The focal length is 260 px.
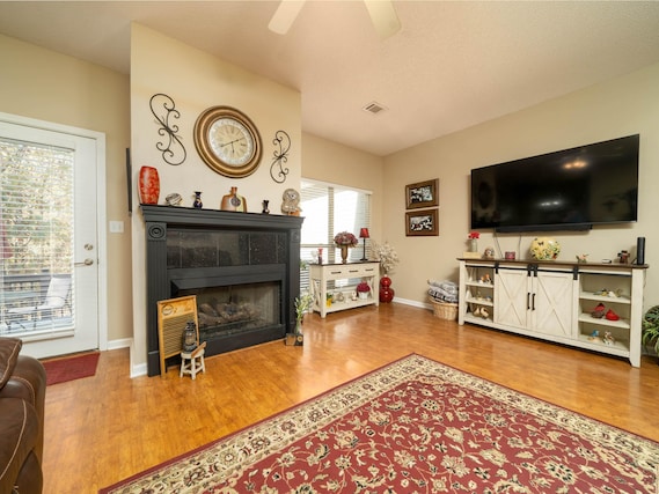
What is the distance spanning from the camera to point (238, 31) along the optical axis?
2.03 meters

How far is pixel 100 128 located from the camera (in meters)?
2.35

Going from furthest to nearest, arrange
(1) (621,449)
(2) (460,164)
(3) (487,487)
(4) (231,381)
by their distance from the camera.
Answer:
(2) (460,164), (4) (231,381), (1) (621,449), (3) (487,487)

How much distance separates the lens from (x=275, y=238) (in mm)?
2699

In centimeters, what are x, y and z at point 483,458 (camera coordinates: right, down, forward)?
(74, 103, 131)

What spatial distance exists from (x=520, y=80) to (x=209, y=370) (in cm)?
400

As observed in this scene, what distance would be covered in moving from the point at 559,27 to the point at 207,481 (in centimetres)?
365

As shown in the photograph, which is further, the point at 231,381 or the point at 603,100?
the point at 603,100

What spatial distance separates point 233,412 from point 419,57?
10.3ft

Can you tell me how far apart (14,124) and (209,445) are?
2920 millimetres

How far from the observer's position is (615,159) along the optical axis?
8.71ft

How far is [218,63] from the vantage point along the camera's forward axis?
2329mm

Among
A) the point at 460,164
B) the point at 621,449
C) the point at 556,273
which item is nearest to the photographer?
the point at 621,449

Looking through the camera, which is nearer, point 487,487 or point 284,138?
point 487,487

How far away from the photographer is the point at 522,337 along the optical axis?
120 inches

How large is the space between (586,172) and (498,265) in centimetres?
122

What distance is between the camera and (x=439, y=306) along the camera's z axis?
12.1 ft

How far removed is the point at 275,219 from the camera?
101 inches

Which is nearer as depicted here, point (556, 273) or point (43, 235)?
point (43, 235)

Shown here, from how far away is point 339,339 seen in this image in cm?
280

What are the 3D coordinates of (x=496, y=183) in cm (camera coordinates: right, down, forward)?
(210, -81, 342)

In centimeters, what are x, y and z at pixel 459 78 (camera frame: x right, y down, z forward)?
(127, -168, 266)

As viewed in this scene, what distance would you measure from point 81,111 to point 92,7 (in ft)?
2.98
